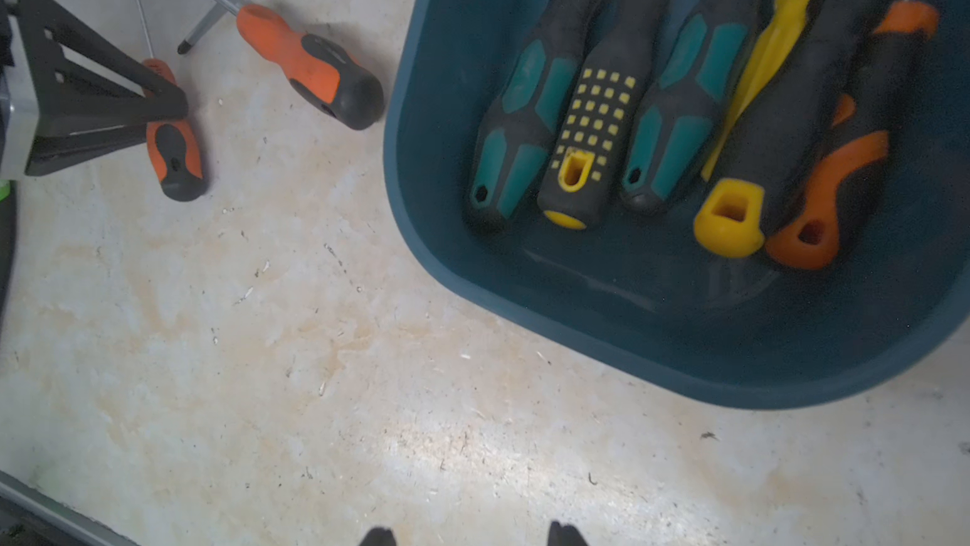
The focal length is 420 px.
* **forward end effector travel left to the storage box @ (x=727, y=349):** 0.06 m
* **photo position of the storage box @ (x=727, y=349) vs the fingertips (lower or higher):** higher
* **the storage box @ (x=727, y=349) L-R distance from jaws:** right 0.09 m
